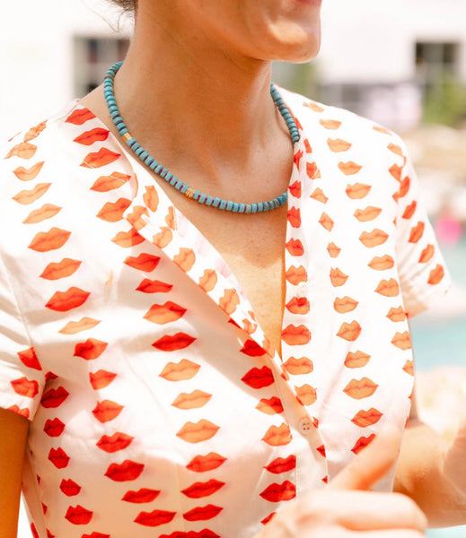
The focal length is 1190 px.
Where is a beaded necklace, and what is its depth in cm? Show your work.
Position in the image: (170, 175)
Endpoints: (110, 116), (286, 193)
Size in pixels = sqrt((286 - 110)**2 + (193 - 116)**2) = 192 px
True size ~ 15.0 cm
Distance = focal length * true size / size in pixels = 1190 * 15.0 / 192 = 93.0 cm
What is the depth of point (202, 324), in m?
0.88
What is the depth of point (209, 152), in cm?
94.8
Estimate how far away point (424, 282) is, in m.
1.02
